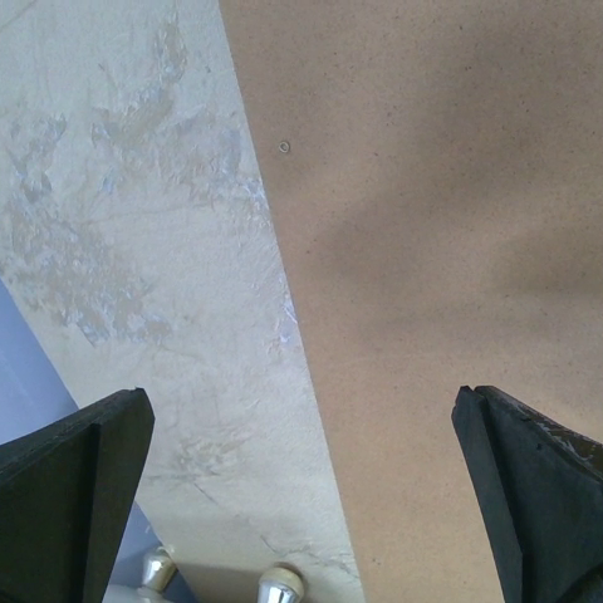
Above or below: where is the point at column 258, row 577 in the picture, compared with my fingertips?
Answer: Below
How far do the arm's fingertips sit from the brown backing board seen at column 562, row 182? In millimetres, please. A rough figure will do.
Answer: About 94mm
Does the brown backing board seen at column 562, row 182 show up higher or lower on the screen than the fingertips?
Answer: Higher
